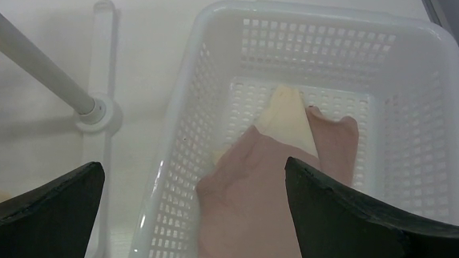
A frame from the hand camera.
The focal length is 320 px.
In the gripper's forward direction, the gap from the tips to the white basket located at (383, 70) measures 20.1 centimeters.
With the gripper as reference, the white basket sits to the right.
